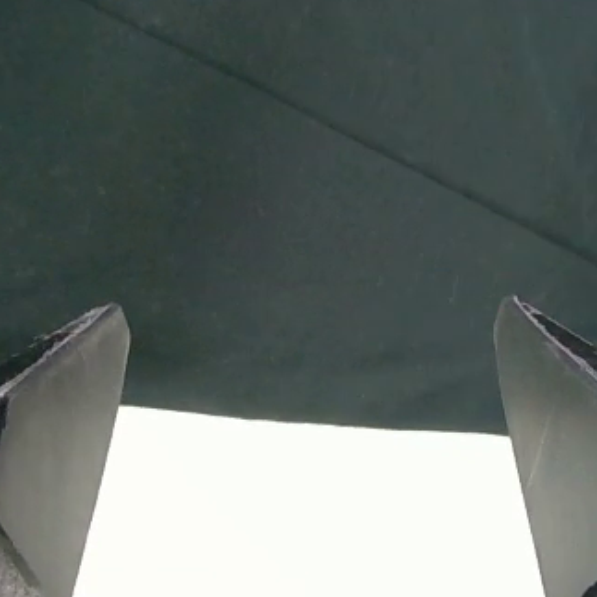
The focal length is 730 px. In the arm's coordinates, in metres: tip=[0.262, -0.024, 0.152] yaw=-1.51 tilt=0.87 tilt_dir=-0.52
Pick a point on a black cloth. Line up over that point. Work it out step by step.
Black cloth: at (546, 2)
Spot straight below the gripper: (100, 219)
Error right in the picture ~ 0.234 m
Error up in the picture ~ 0.091 m
Picture right, in the arm's axes = (cos(yaw), sin(yaw)) = (cos(-1.51), sin(-1.51)) = (0.061, -0.998)
Picture up, in the arm's axes = (-sin(yaw), cos(yaw)) = (0.998, 0.061)
Move = error right * picture right + error up * picture up = 0.234 * (0.061, -0.998) + 0.091 * (0.998, 0.061) = (0.105, -0.228) m
Goal = tip + move = (0.262, -0.024) + (0.105, -0.228) = (0.367, -0.252) m
Length of the move = sqrt(0.105**2 + (-0.228)**2) = 0.251 m
Already lined up (within 0.02 m)? 0.251 >= 0.02, so no
